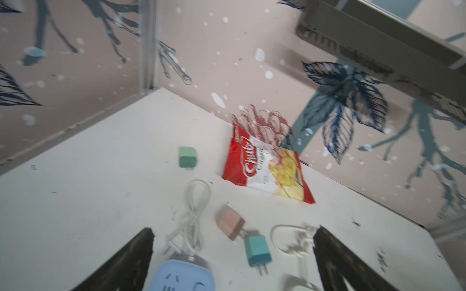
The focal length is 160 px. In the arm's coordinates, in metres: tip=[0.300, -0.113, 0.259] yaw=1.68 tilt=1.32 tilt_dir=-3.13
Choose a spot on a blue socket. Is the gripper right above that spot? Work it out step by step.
Blue socket: pixel (181, 277)
Where the gripper would land: below the image
Gap right in the image ≈ 0.007 m
Gap up in the image ≈ 0.021 m
Image right, in the arm's axes = (cos(yaw), sin(yaw)) = (cos(1.68), sin(1.68)) = (-0.109, 0.994)
Image up, in the arm's axes = (-sin(yaw), cos(yaw)) = (-0.994, -0.109)
Move = gap right * image right + gap up * image up = 0.007 * (-0.109, 0.994) + 0.021 * (-0.994, -0.109) = (-0.022, 0.005) m
Goal = tip + move = (0.300, -0.113) + (-0.022, 0.005) = (0.278, -0.108) m
Distance to move = sqrt((-0.022)^2 + 0.005^2) = 0.023 m
Lined up (within 0.02 m)? 0.023 >= 0.02, so no
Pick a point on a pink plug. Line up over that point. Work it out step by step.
Pink plug: pixel (231, 224)
Where the gripper would land: below the image
Gap right in the image ≈ 0.089 m
Gap up in the image ≈ 0.109 m
Image right, in the arm's axes = (cos(yaw), sin(yaw)) = (cos(1.68), sin(1.68)) = (-0.109, 0.994)
Image up, in the arm's axes = (-sin(yaw), cos(yaw)) = (-0.994, -0.109)
Move = gap right * image right + gap up * image up = 0.089 * (-0.109, 0.994) + 0.109 * (-0.994, -0.109) = (-0.118, 0.077) m
Goal = tip + move = (0.300, -0.113) + (-0.118, 0.077) = (0.182, -0.036) m
Distance to move = sqrt((-0.118)^2 + 0.077^2) = 0.141 m
Lined up before moving (within 0.02 m)? 0.141 >= 0.02, so no
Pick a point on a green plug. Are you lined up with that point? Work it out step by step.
Green plug: pixel (187, 157)
Where the gripper would land: below the image
Gap right in the image ≈ -0.027 m
Gap up in the image ≈ 0.246 m
Image right, in the arm's axes = (cos(yaw), sin(yaw)) = (cos(1.68), sin(1.68)) = (-0.109, 0.994)
Image up, in the arm's axes = (-sin(yaw), cos(yaw)) = (-0.994, -0.109)
Move = gap right * image right + gap up * image up = -0.027 * (-0.109, 0.994) + 0.246 * (-0.994, -0.109) = (-0.242, -0.054) m
Goal = tip + move = (0.300, -0.113) + (-0.242, -0.054) = (0.058, -0.167) m
Distance to move = sqrt((-0.242)^2 + (-0.054)^2) = 0.248 m
Lined up (within 0.02 m)? 0.248 >= 0.02, so no
